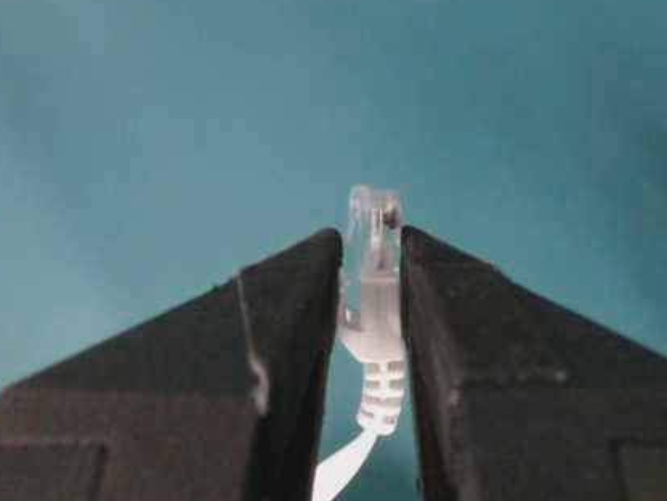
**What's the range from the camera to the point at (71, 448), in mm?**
77 millimeters, roughly.

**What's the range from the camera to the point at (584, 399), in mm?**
84 millimeters, roughly.

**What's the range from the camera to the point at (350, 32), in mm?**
256 millimeters, roughly.

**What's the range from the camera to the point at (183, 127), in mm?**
255 millimeters, roughly.

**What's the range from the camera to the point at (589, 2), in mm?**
259 millimeters, roughly.

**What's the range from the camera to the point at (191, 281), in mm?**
251 millimeters, roughly.

